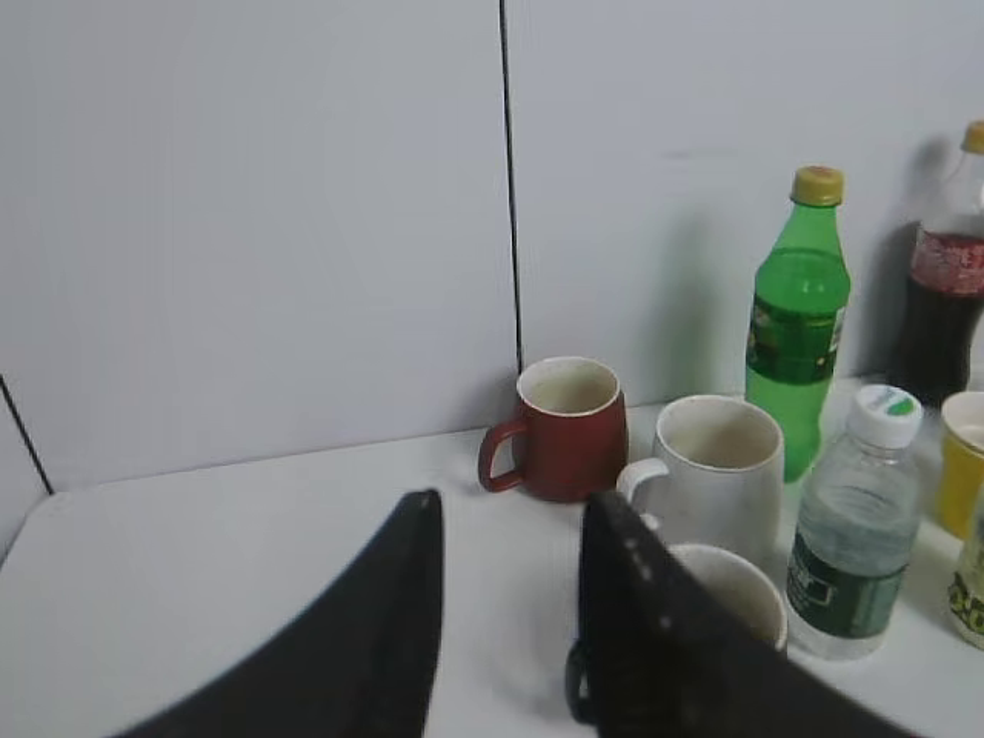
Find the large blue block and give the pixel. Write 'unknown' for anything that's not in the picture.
unknown

